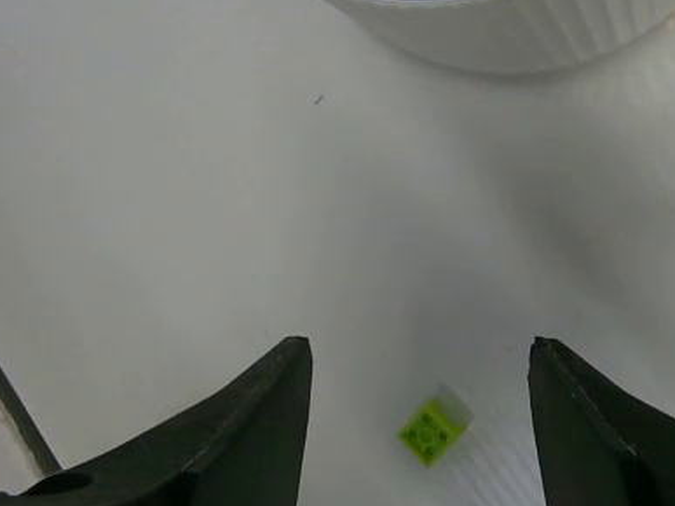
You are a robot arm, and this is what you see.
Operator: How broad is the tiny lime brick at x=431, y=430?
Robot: 18 mm
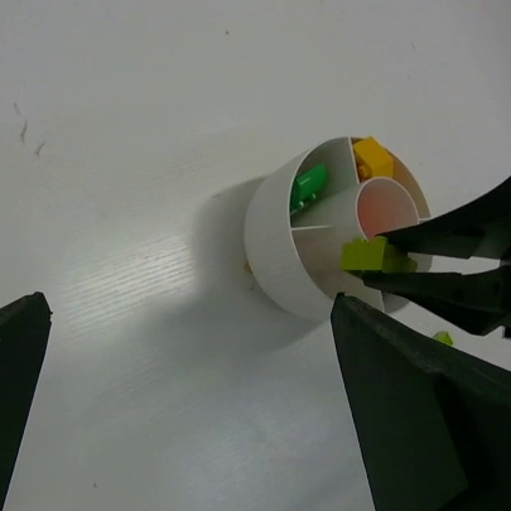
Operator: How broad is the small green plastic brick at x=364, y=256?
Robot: 23 mm
